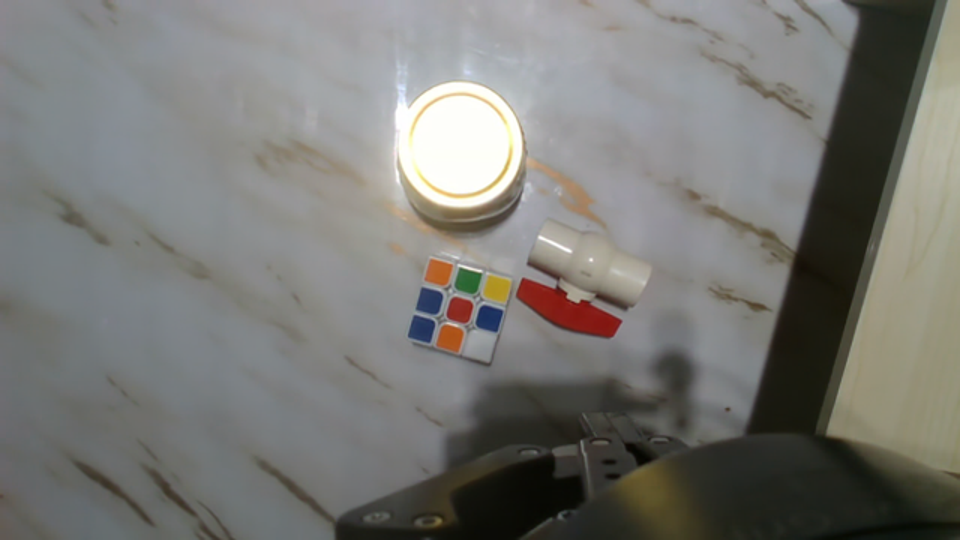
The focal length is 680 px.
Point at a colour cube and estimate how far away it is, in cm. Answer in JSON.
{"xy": [461, 306], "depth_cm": 41.4}
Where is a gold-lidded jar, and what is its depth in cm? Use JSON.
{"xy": [461, 150], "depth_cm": 37.9}
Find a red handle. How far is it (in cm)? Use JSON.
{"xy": [570, 309], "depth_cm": 45.7}
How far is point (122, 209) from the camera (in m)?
0.46
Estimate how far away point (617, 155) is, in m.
0.47
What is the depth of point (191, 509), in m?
0.47
